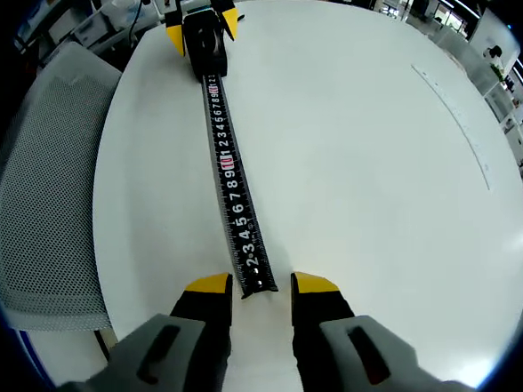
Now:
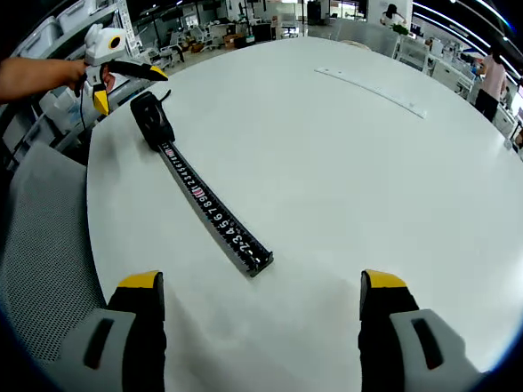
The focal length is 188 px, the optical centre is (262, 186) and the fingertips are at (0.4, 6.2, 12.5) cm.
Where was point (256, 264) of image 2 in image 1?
[255, 288]
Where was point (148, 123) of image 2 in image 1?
[199, 47]
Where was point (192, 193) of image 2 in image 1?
[219, 160]
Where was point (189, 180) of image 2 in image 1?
[222, 138]
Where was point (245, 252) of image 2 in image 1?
[251, 269]
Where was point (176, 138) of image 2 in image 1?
[228, 74]
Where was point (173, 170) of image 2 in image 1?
[209, 116]
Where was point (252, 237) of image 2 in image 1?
[264, 256]
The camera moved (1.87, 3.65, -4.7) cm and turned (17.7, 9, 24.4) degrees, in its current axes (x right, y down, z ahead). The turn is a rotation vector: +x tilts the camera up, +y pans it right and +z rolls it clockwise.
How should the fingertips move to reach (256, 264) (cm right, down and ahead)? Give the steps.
Same point in image 1: (255, 288)
Lens distortion: significant, but it mostly cancels in the depth
Corrected for the turn = (255, 288) rotated by (-17.7, -9, -24.4) degrees = (289, 378)
Shift in y = 378 - 264 = 114 px
Pixels from centre = 378 - 186 = 192 px
Depth = (focal length * move down - pixels from centre * move ahead) / shift = (188 * 3.65 - 192 * (-4.7)) / 114 = (686.2 - (-902.4)) / 114 = 1588.6 / 114 = 13.9 cm
Right of the camera: about -0.5 cm
Down from the camera: about 6.2 cm
From the fingertips = (right, down, depth) - fingertips = (-0.5, 6.2, 13.9) - (0.4, 6.2, 12.5) = (-0.9, 0.0, 1.4) cm
Is that point where the fingertips would close? maybe
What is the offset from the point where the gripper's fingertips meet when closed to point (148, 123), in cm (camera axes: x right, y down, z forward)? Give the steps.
Same point in image 1: (199, 47)
Lens distortion: too large to triangulate
Estimated depth: about 22.8 cm
Right of the camera: about -16.7 cm
Down from the camera: about -9.3 cm
From the fingertips = (right, down, depth) - fingertips = (-16.7, -9.3, 22.8) - (0.4, 6.2, 12.5) = (-17.1, -15.5, 10.3) cm
Is that point where the fingertips would close? no
